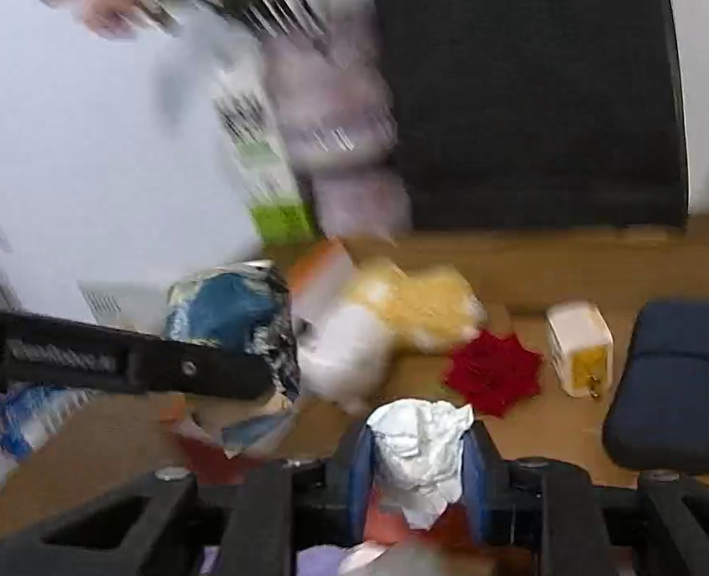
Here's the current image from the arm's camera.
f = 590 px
**Question:** Taking depth into account, what's the distance between point (146, 29) and point (2, 51) in metres? Use a full sentence.
**Answer:** The actual distance between point (146, 29) and point (2, 51) is close to 0.510 m.

**Question:** distance from camera to point (2, 51) in metres? Tell me briefly.
**Answer:** Point (2, 51) appears at a camera distance of 1.006 m.

**Question:** From the camera's point of view, is point (281, 510) or point (474, 209) farther away? Use a full sentence.
**Answer:** Of the pair point (474, 209) and point (281, 510), the one farther out is point (474, 209).

**Question:** How far off is point (45, 441) from whoever took this picture in metres? Tell me briefly.
**Answer:** The depth of point (45, 441) is 0.479 m.

**Question:** In this image, which is closer: point (146, 29) or point (25, 329)? Use a full sentence.
**Answer:** Between point (146, 29) and point (25, 329), the one more in the foreground is point (25, 329).

**Question:** Report the depth value at point (413, 66). (in metres) Tell me briefly.
**Answer:** By my estimate, point (413, 66) is 0.478 m from the camera.

**Question:** Work out how far point (413, 66) is from point (25, 329). (in metres) Use a full sentence.
**Answer:** Measured in 3D, the distance from point (413, 66) to point (25, 329) is 0.404 m.

**Question:** Work out how far point (281, 510) is from point (45, 441). (in metres) Tell me briefly.
**Answer:** The distance separating point (281, 510) and point (45, 441) is roughly 0.497 m.

